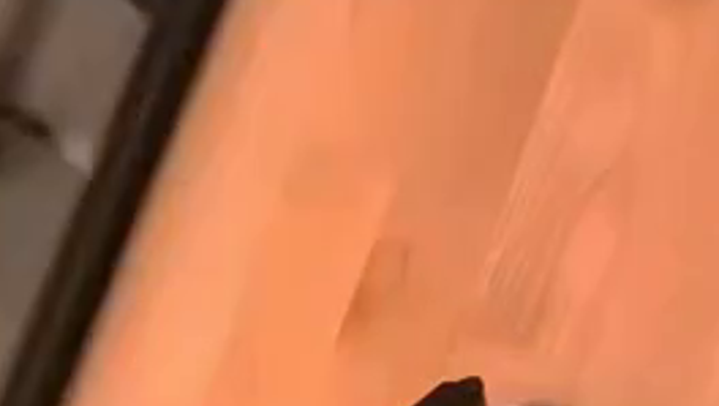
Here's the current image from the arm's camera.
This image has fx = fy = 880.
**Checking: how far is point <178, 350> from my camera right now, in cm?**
39.8 centimeters

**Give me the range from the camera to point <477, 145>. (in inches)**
13.9 inches

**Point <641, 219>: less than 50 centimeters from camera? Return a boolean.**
true

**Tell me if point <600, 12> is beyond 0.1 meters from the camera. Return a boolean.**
true

